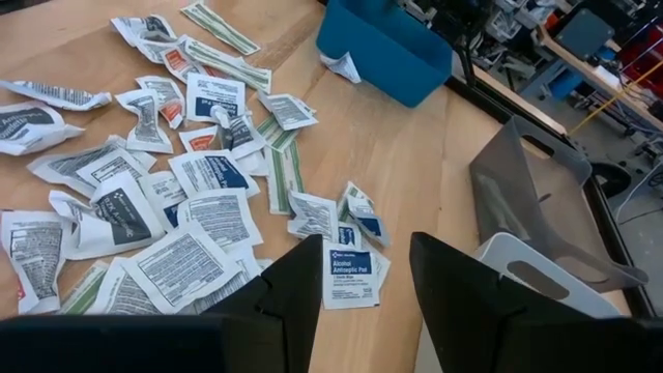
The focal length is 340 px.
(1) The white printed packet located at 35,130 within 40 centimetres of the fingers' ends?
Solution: yes
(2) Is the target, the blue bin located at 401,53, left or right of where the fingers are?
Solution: right
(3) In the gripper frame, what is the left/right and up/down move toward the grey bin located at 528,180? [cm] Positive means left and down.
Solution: (-18.2, 5.3)
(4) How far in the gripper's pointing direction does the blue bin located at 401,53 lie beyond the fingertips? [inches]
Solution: 14.3
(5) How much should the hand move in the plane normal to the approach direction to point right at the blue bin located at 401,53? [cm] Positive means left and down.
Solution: (-7.4, -6.7)
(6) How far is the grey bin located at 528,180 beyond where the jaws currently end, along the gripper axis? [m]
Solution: 0.218
